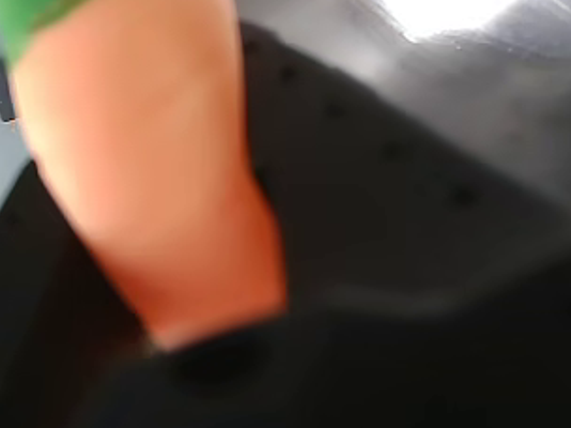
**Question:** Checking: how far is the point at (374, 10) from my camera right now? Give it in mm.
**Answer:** 275

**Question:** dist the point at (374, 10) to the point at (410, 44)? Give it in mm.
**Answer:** 17

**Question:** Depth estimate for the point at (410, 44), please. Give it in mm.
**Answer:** 272

